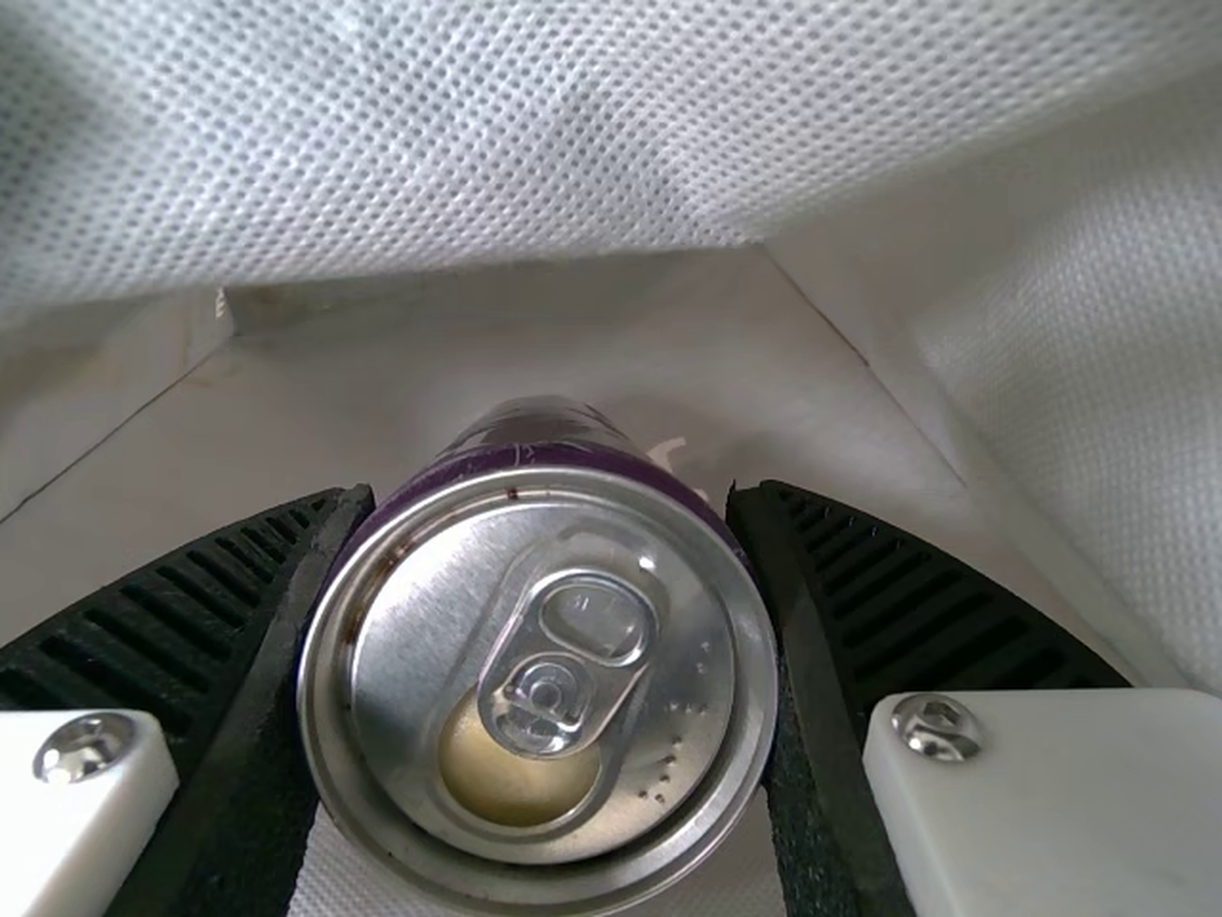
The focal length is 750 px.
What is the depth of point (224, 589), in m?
0.089
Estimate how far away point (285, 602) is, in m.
0.089
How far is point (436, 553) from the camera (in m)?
0.085
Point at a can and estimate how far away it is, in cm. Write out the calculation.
Position in the image: (537, 679)
Opposite edges: (385, 865), (697, 499)
Size in the image = √((697 - 385)² + (865 - 499)²) = 481 px
Physical size ≈ 5.5 cm
Depth = focal length × physical size / size in the image = 750 × 5.5 / 481 = 8.6 cm
